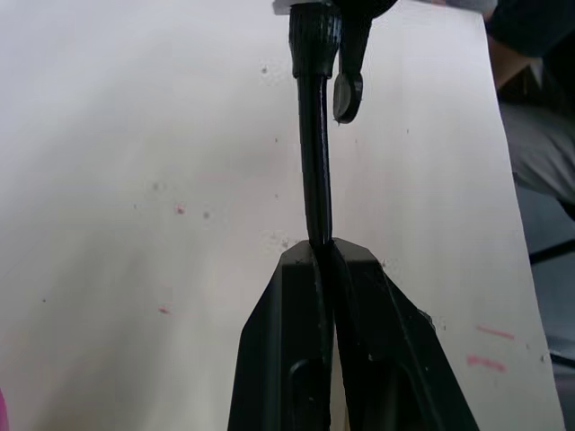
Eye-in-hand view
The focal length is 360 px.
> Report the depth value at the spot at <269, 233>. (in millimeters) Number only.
224
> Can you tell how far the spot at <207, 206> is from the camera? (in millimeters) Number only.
232
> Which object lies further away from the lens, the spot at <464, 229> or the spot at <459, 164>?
spot at <459, 164>
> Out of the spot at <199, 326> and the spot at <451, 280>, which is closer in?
spot at <199, 326>
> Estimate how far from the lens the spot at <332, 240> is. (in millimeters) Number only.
93
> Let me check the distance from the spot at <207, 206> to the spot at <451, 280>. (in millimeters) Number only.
161
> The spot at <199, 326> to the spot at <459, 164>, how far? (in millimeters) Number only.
231
